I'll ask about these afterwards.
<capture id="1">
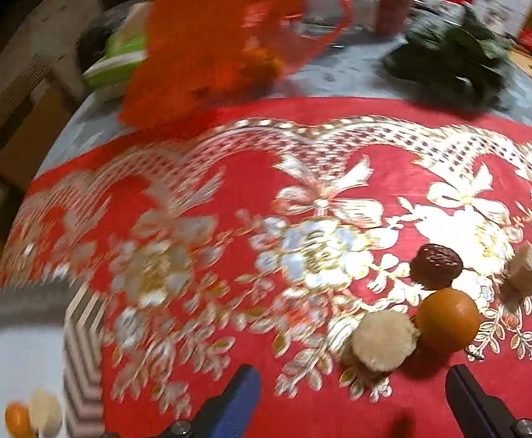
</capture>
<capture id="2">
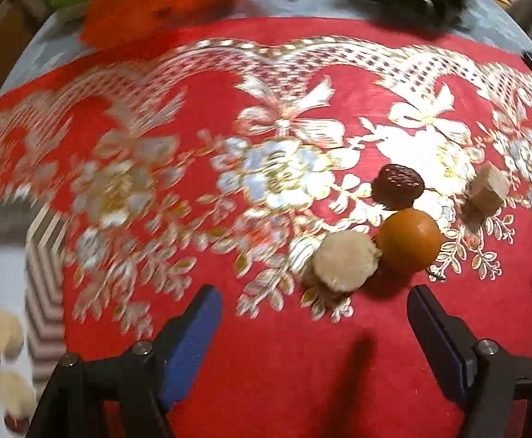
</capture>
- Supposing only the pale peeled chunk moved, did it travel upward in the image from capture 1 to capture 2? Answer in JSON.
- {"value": "yes"}
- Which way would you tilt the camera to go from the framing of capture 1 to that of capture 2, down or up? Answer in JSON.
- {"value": "down"}
